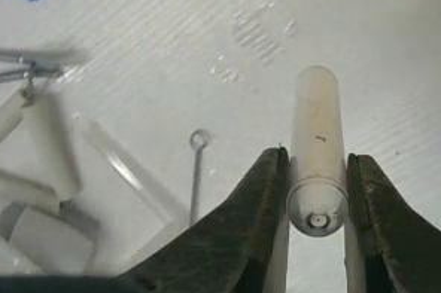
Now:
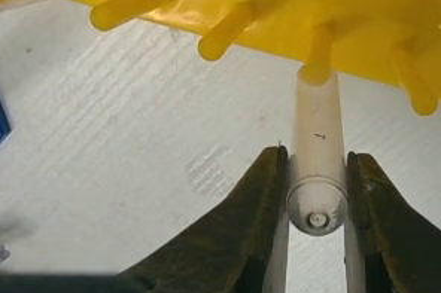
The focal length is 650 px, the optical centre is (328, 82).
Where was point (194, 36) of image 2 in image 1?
out of view
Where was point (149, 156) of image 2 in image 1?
[201, 5]
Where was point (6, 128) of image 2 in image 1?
out of view
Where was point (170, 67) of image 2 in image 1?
out of view
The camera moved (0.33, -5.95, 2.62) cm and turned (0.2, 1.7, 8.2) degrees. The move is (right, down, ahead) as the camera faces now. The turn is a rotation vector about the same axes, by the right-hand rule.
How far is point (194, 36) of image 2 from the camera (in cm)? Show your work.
Same point in image 1: out of view, so can't triangulate
Depth ≈ 27.4 cm
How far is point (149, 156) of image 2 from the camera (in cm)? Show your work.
Same point in image 1: (201, 5)
Lens distortion: small
Without the rotation = (201, 5) rotated by (-0.2, -1.7, -8.2) degrees = (171, 27)
Parallax in y = 27 - 156 = -129 px
Pixels from centre = 27 - 82 = -55 px
Depth = (focal length · move down - pixels from centre · move ahead) / parallax = (650 · (-5.95) - (-55) · 2.62) / (-129) = (-3867.5 - (-144.1)) / (-129) = -3723.4 / (-129) = 28.9 cm
